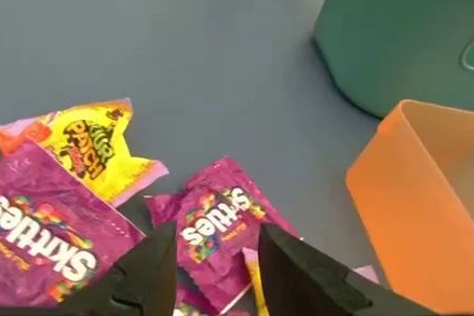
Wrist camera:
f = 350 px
If you stood behind the camera looking the way it points, which hand would be on the side of the yellow candy packet at pixel (79,133): left or right? -> left
Which is nearer to bumping into the top border of the picture: the yellow candy packet at pixel (79,133) or the magenta packet at pixel (30,237)? -> the yellow candy packet
